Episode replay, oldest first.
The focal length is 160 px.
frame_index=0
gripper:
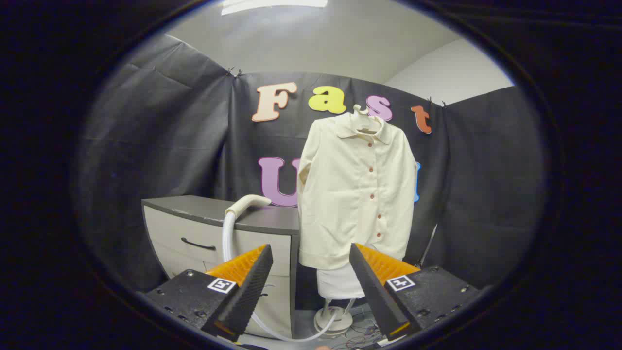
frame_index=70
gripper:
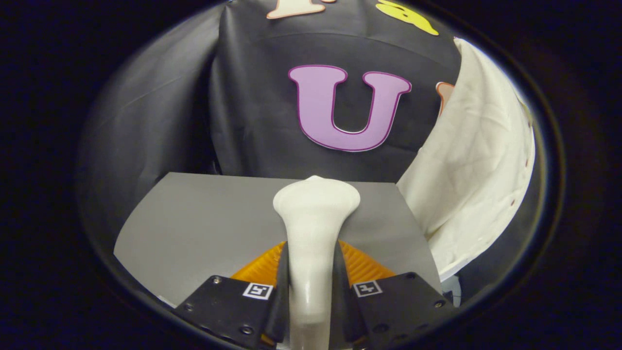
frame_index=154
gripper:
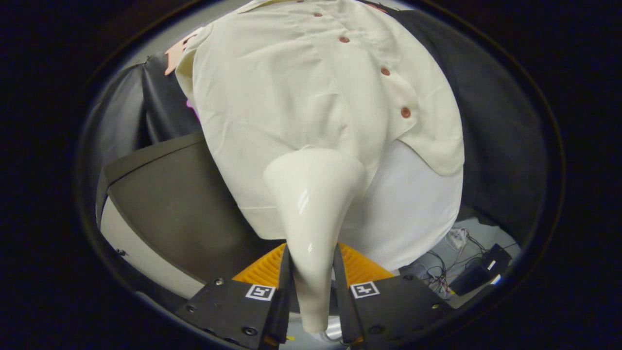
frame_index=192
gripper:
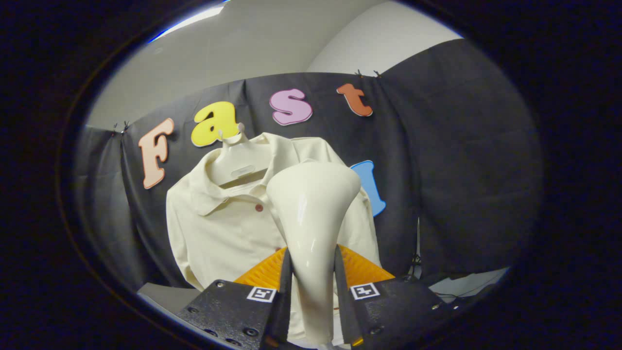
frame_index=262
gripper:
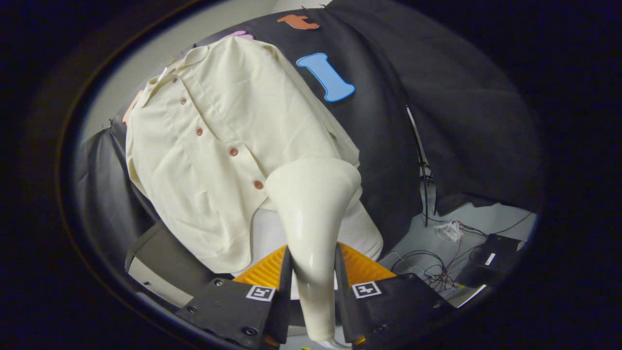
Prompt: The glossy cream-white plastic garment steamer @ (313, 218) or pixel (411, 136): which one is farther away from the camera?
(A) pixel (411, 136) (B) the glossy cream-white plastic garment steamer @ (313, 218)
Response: A

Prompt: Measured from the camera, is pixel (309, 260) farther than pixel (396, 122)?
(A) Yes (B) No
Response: B

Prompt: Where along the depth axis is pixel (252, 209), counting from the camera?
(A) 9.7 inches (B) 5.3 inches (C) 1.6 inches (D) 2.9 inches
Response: A

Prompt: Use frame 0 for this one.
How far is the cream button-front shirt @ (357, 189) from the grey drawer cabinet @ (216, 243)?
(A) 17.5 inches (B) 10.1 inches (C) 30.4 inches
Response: A

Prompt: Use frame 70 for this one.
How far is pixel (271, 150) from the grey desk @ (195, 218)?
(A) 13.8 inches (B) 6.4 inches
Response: A

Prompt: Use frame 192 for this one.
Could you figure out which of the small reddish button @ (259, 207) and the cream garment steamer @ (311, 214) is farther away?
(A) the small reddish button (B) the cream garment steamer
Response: A

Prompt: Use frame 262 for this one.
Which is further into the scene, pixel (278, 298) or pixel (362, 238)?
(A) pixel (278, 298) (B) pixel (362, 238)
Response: B

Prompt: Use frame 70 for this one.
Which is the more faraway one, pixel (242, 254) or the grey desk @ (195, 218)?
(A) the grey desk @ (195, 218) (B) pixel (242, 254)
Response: A

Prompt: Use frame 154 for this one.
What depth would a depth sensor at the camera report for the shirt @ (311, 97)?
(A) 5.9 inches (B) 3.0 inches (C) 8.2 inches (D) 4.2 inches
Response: A

